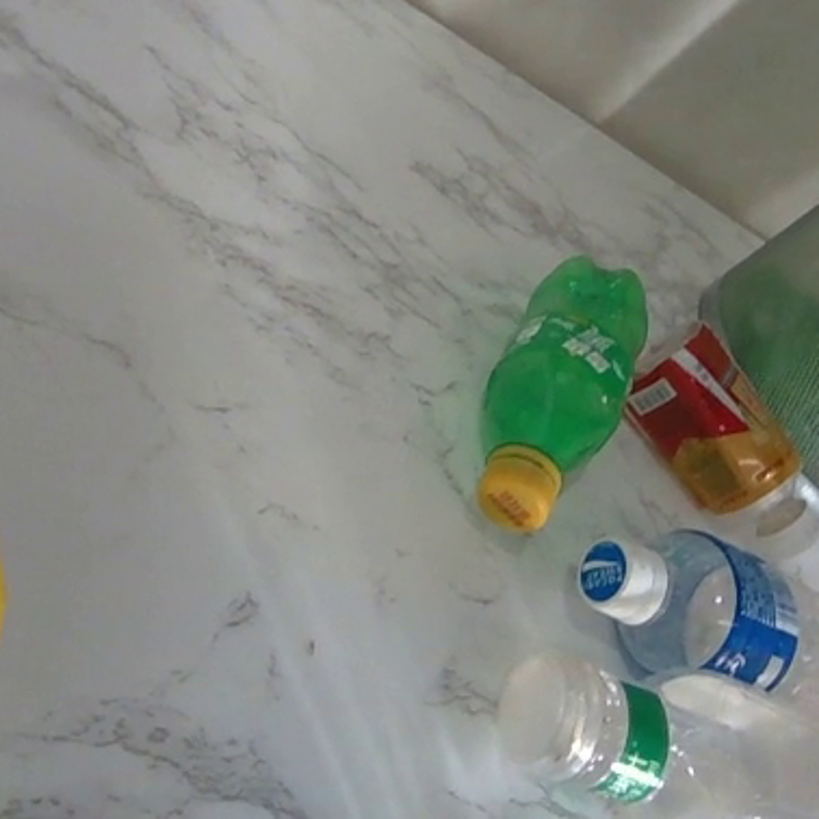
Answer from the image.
Where does the green plastic bottle located at (560, 378) sit, left or right, with respect to the gripper? Tell me briefly.
=> Looks like right.
If the end effector travels 8.9cm straight along where it's pointed, does it stop short of the blue-capped bottle located at (694, 603)? (yes/no)
=> Yes.
How far vertically does the blue-capped bottle located at (694, 603) sit from the gripper's forward line, in the gripper's own frame? Use cm. A rough figure will do. Tell me briefly.
=> A correction of 20cm down.
camera to the green plastic bottle located at (560, 378) distance pls
Use cm. A rough figure will do. Tell me briefly.
=> 36cm.
Does the blue-capped bottle located at (694, 603) lie left or right of the jaws? Tell me briefly.
=> The answer is right.
